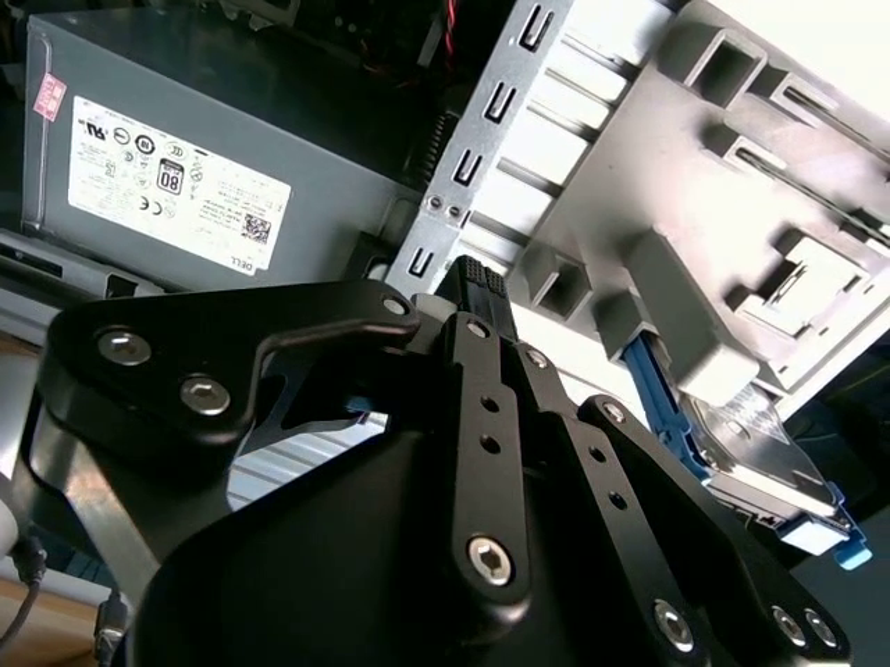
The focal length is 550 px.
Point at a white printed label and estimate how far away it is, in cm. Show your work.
Location: (143, 179)
Edges: (72, 149), (277, 231)
Span in the image = sqrt((277 - 72)**2 + (231 - 149)**2) = 221 px
True span ~ 7.7 cm
Distance = focal length * true span / span in the image = 550 * 7.7 / 221 = 19.2 cm
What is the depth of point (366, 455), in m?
0.081
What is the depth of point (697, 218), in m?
0.354
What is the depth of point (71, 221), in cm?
21.0
